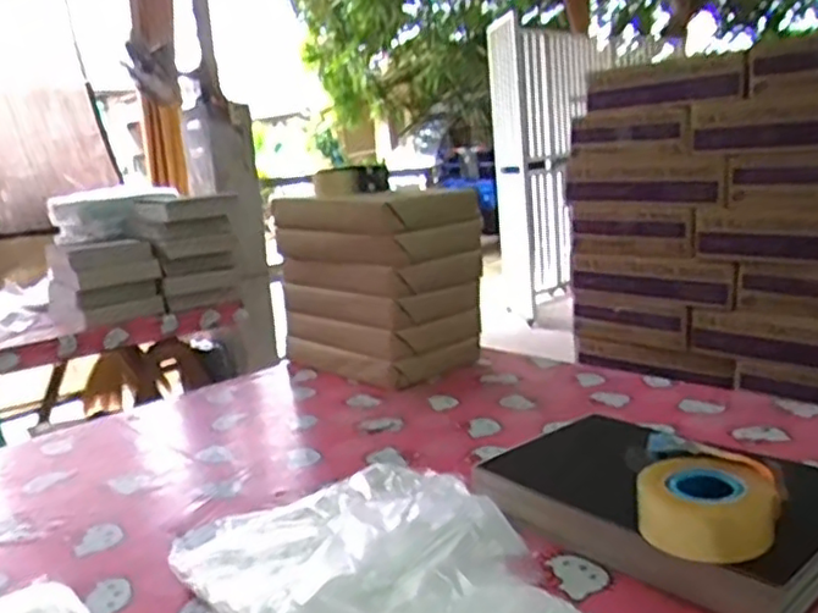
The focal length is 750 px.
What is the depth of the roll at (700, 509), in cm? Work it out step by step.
Edges: (636, 508), (781, 508)
Actual size: about 14.7 cm
Size in the image = 781 - 636 = 145 px
Distance from the camera = focal length * actual size / size in the image = 750 * 14.7 / 145 = 76.0 cm
